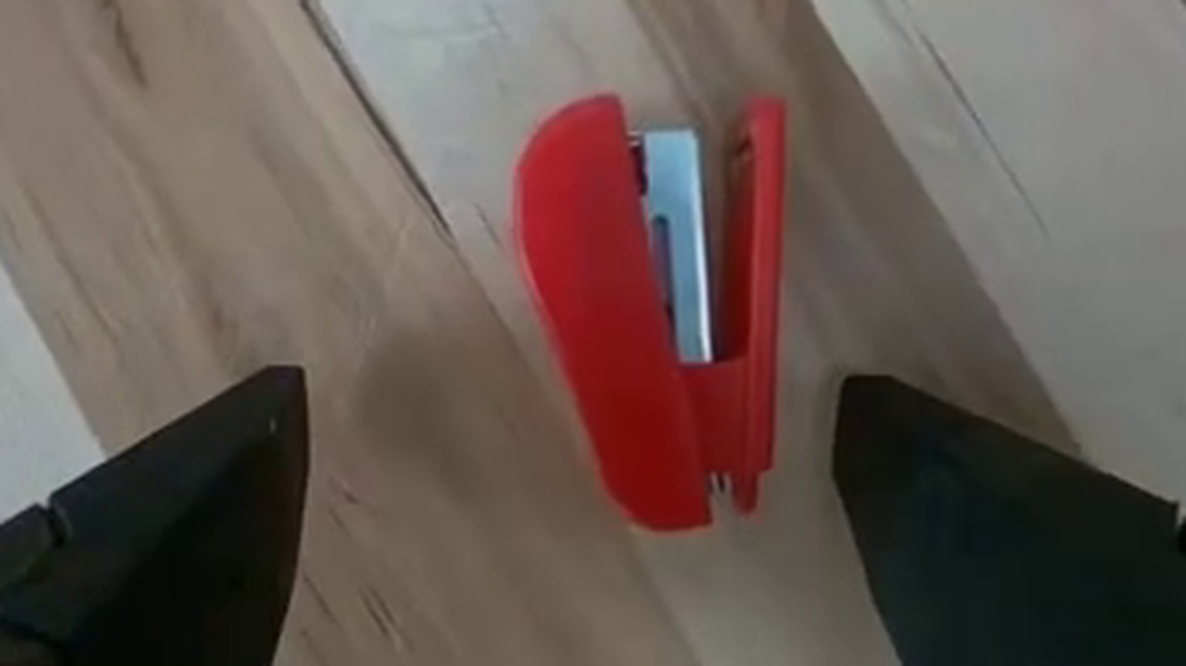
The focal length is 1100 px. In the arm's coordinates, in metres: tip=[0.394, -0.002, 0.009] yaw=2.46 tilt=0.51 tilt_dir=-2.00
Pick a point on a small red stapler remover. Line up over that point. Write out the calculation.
Small red stapler remover: pixel (663, 343)
Spot straight below the gripper: (595, 440)
Offset right in the picture ≈ 0.007 m
Offset up in the picture ≈ 0.009 m
Picture right, in the arm's axes = (cos(yaw), sin(yaw)) = (cos(2.46), sin(2.46)) = (-0.777, 0.630)
Picture up, in the arm's axes = (-sin(yaw), cos(yaw)) = (-0.630, -0.777)
Move = offset right · picture right + offset up · picture up = 0.007 · (-0.777, 0.630) + 0.009 · (-0.630, -0.777) = (-0.011, -0.003) m
New position = tip + move = (0.394, -0.002) + (-0.011, -0.003) = (0.383, -0.005) m
Length of the move = √((-0.011)² + (-0.003)²) = 0.011 m
Lined up before moving (within 0.02 m)? 0.011 < 0.02, so yes
